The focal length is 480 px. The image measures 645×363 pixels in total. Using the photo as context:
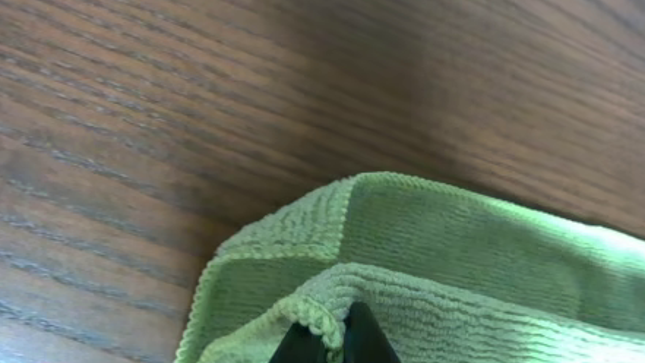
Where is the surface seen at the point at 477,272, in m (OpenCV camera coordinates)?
(0.058, 0.034, 0.177)

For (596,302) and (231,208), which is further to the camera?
(596,302)

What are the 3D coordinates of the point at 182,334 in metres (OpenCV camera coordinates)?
(-0.043, 0.047, 0.148)

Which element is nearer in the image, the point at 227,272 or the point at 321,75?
the point at 227,272

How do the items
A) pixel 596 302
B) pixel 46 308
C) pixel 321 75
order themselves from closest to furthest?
pixel 46 308 < pixel 321 75 < pixel 596 302

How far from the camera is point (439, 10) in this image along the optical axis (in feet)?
0.62

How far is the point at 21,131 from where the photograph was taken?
0.14 metres

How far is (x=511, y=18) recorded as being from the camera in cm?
20.0

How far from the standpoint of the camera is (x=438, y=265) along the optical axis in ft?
0.56

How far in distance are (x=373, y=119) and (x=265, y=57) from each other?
1.77 inches

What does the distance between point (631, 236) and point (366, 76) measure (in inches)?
5.56

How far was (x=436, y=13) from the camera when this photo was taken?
188 mm

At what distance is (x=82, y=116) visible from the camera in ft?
0.47

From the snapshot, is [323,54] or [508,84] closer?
[323,54]

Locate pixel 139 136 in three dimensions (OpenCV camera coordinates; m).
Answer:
(-0.057, -0.014, 0.149)

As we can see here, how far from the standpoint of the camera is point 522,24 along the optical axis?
0.663 feet

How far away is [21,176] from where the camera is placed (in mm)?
138

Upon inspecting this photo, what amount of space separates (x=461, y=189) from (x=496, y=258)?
0.03 m

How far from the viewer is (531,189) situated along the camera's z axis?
19.5cm

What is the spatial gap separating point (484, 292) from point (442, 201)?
0.04 m

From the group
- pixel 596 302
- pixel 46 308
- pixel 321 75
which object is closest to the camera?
pixel 46 308

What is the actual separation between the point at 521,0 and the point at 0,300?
0.22 m

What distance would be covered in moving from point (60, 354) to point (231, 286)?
51 millimetres
